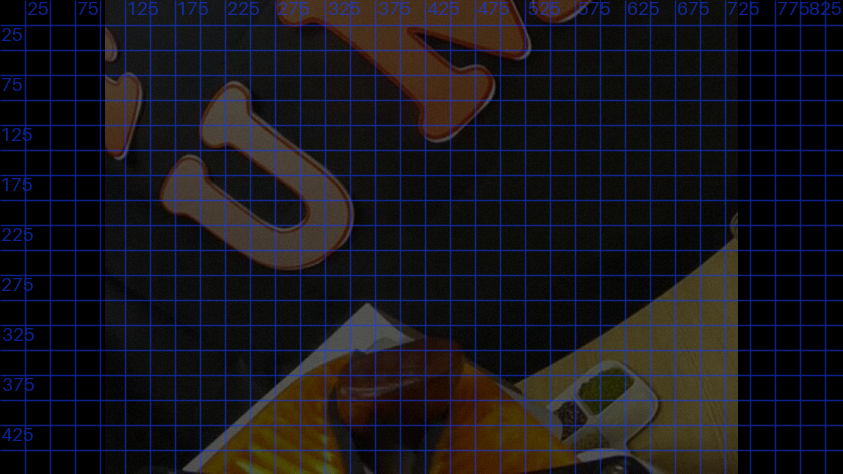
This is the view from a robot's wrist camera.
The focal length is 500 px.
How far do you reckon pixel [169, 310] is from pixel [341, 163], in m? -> 0.540 m
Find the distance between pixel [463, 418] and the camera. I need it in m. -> 0.105 m
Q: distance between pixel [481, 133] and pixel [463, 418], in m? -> 0.519 m
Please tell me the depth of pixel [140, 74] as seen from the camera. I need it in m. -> 0.603 m
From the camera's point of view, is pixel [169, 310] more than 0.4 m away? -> yes
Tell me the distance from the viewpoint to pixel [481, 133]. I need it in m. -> 0.583 m
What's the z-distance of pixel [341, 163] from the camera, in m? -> 0.635 m
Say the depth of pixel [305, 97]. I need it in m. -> 0.585 m
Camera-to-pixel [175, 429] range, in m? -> 0.729 m
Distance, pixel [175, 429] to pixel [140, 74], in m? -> 0.687 m
